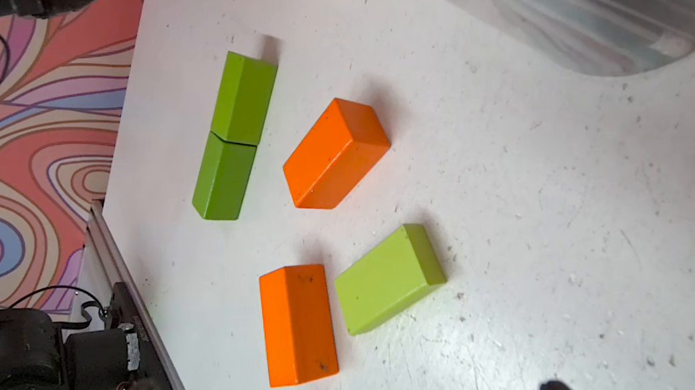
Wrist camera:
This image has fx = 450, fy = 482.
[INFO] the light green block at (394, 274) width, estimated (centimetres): 3.2
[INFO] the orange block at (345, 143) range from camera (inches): 9.3
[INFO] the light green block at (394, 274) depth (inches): 8.6
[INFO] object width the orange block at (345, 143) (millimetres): 38
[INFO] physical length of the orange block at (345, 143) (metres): 0.067
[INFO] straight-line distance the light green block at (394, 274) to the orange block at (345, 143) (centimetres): 6.7
